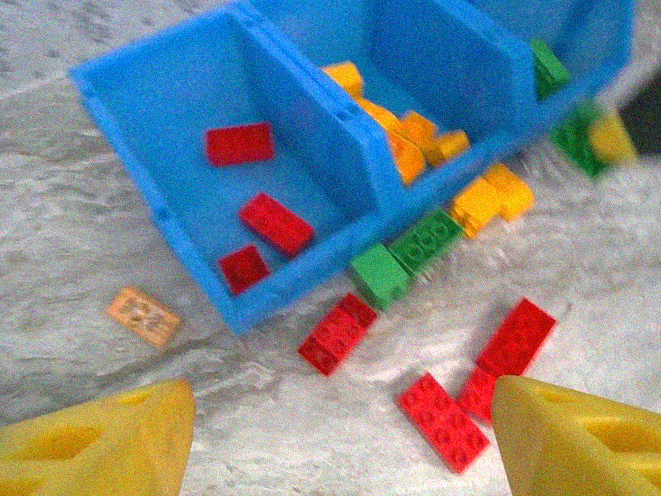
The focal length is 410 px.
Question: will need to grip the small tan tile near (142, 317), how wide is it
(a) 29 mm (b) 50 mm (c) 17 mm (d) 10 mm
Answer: a

